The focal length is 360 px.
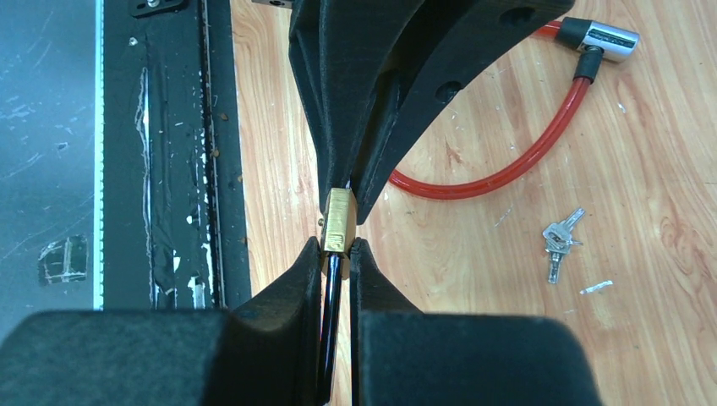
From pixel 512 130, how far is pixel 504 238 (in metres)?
0.10

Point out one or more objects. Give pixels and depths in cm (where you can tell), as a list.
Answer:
- small brass padlock [336, 222]: 13.0 cm
- big red cable lock [499, 173]

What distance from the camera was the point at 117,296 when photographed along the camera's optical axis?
14.06 inches

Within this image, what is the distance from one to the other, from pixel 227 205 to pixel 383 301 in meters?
0.31

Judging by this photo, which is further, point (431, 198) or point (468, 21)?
point (431, 198)

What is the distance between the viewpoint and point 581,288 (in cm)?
29.4

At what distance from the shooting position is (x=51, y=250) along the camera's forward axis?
37.9 centimetres

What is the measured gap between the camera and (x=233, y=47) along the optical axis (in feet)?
1.28

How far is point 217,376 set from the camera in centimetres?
4.2

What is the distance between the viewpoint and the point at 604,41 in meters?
0.30

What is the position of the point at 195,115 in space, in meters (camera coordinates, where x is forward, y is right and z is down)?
(0.384, -0.169, -0.090)

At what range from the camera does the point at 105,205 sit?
0.38m

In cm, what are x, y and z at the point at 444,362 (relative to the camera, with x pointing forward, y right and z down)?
(3.1, 0.8, 1.4)

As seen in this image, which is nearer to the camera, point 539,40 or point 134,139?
point 539,40

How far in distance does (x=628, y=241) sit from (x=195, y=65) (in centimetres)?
44.8

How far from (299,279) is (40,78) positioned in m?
0.51

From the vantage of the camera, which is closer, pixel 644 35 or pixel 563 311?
pixel 563 311

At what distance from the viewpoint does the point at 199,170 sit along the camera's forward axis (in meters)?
0.37
